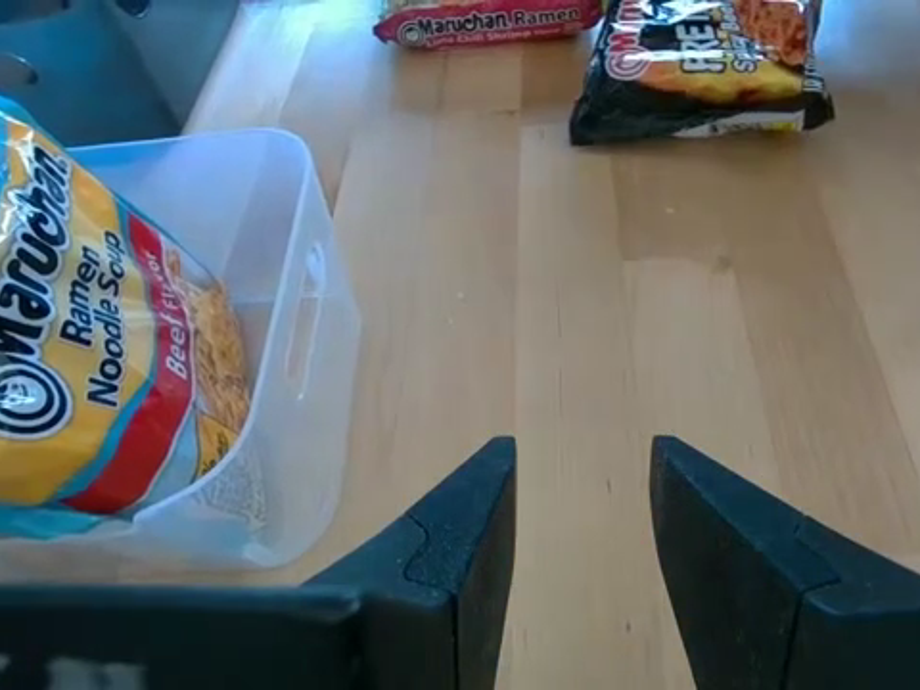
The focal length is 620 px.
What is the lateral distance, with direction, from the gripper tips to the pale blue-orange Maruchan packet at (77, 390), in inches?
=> left: 5.2
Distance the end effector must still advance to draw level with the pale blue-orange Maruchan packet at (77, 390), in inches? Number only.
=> 2.2
